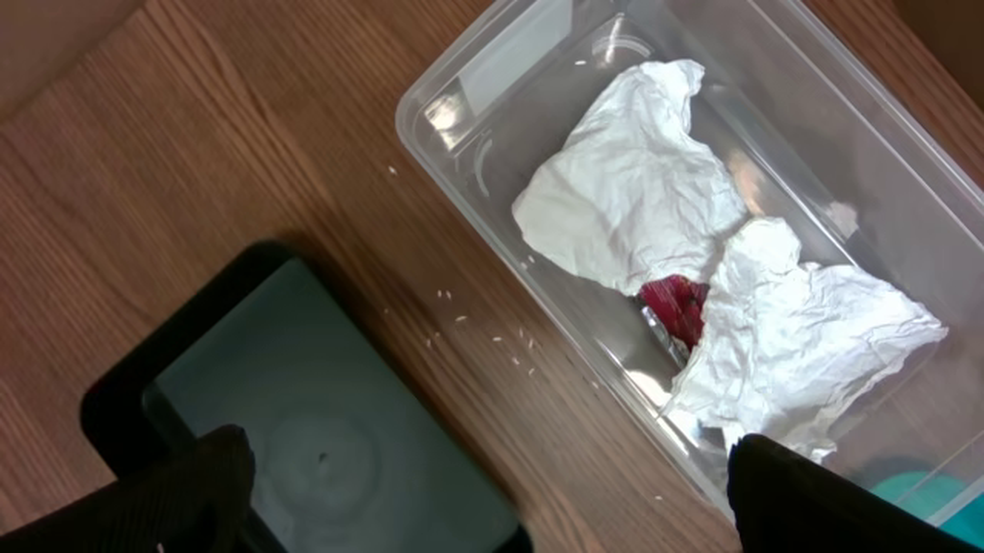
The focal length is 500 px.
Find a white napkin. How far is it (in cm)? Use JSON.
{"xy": [631, 209], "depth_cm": 30.5}
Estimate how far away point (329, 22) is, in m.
0.36
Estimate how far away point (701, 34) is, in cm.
32.4
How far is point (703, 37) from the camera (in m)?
0.33
